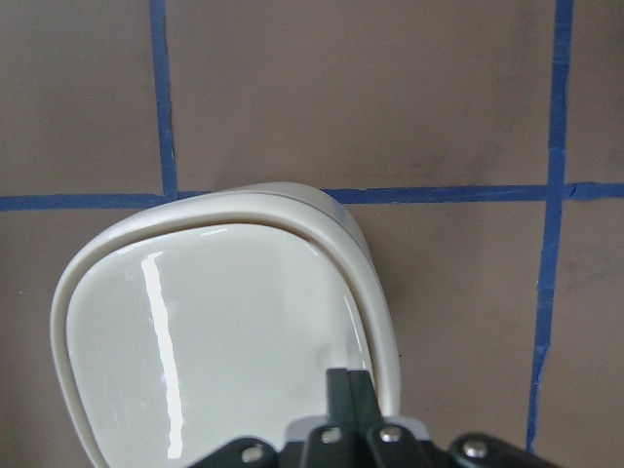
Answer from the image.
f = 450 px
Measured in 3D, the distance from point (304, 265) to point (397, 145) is 6 inches.
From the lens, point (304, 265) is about 6 inches away.
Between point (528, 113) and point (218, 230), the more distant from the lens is point (528, 113).
